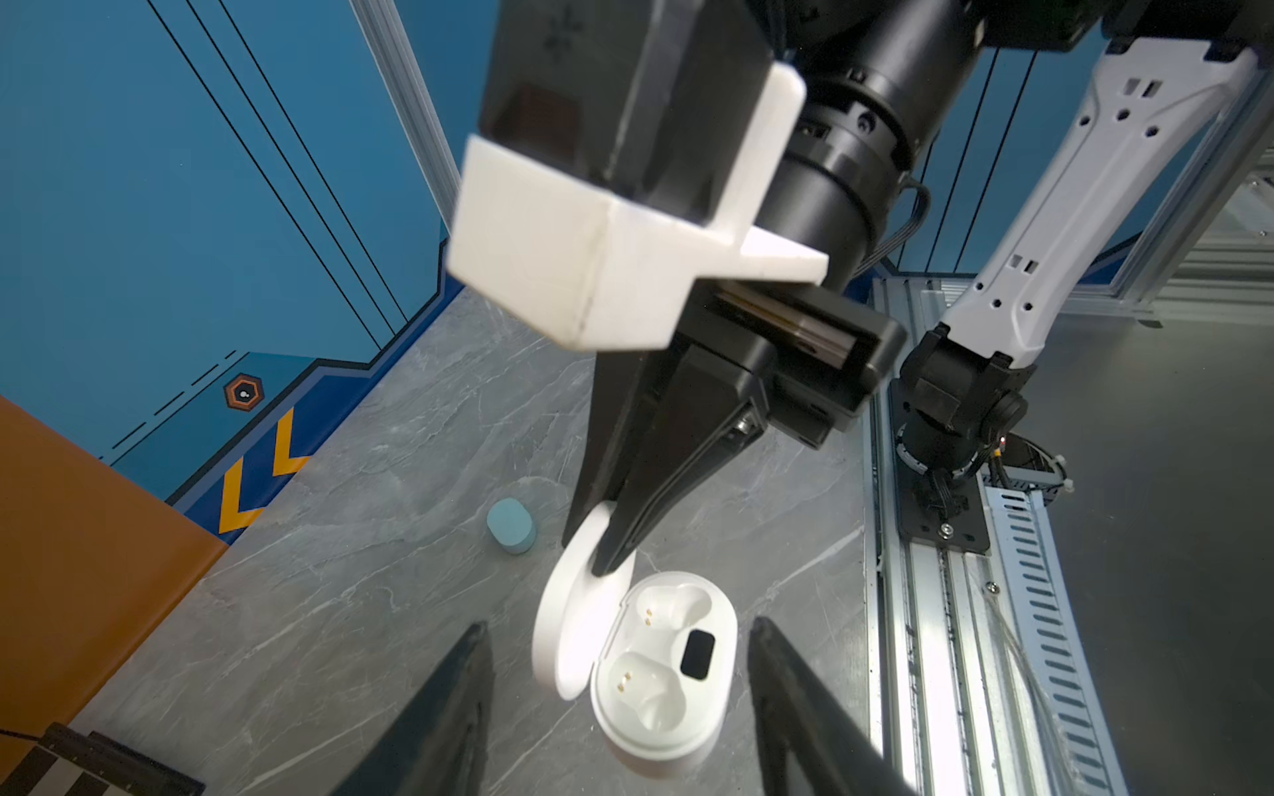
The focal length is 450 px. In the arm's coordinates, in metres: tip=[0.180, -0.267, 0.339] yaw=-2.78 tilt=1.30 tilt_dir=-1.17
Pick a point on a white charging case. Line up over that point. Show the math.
White charging case: at (665, 678)
Spot straight below the gripper: (654, 717)
Offset right in the image ≈ 0.004 m
Offset up in the image ≈ 0.009 m
Image right, in the arm's axes = (cos(yaw), sin(yaw)) = (cos(-2.78), sin(-2.78)) = (-0.935, -0.354)
Image up, in the arm's axes = (-sin(yaw), cos(yaw)) = (0.354, -0.935)
Move = offset right · image right + offset up · image up = 0.004 · (-0.935, -0.354) + 0.009 · (0.354, -0.935) = (-0.001, -0.010) m
Target = tip + move = (0.180, -0.267) + (-0.001, -0.010) = (0.179, -0.277) m
Distance to move = √((-0.001)² + (-0.010)²) = 0.010 m
Lined up already (within 0.02 m)? 0.010 < 0.02, so yes
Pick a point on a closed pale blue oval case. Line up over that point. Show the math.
Closed pale blue oval case: at (512, 525)
Spot straight below the gripper: (654, 717)
Offset right in the image ≈ -0.169 m
Offset up in the image ≈ 0.224 m
Image right, in the arm's axes = (cos(yaw), sin(yaw)) = (cos(-2.78), sin(-2.78)) = (-0.935, -0.354)
Image up, in the arm's axes = (-sin(yaw), cos(yaw)) = (0.354, -0.935)
Move = offset right · image right + offset up · image up = -0.169 · (-0.935, -0.354) + 0.224 · (0.354, -0.935) = (0.237, -0.150) m
Target = tip + move = (0.180, -0.267) + (0.237, -0.150) = (0.417, -0.417) m
Distance to move = √(0.237² + (-0.150)²) = 0.280 m
Lined up already (within 0.02 m)? 0.280 ≥ 0.02, so no
